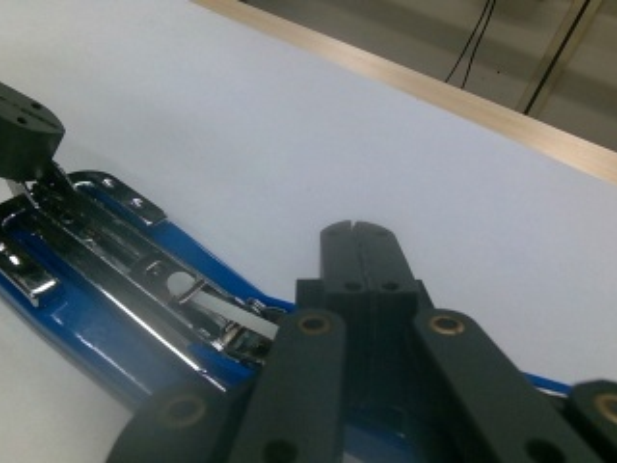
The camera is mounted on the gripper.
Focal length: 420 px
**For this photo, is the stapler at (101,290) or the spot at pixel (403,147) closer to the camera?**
the stapler at (101,290)

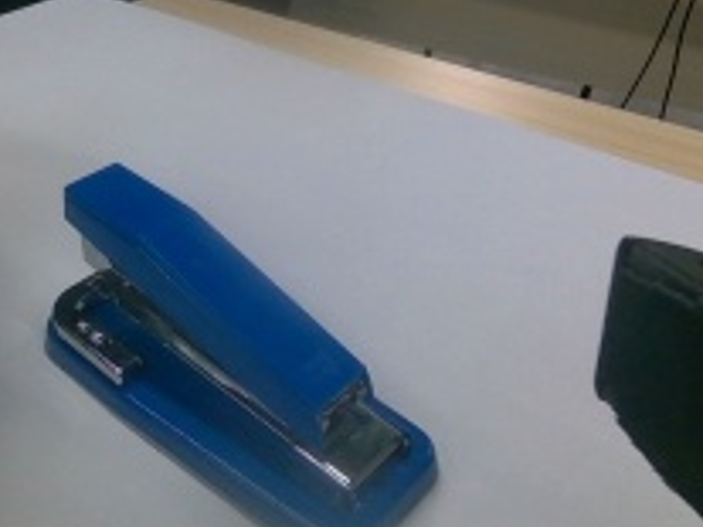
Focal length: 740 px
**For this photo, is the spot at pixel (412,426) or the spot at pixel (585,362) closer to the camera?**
the spot at pixel (412,426)

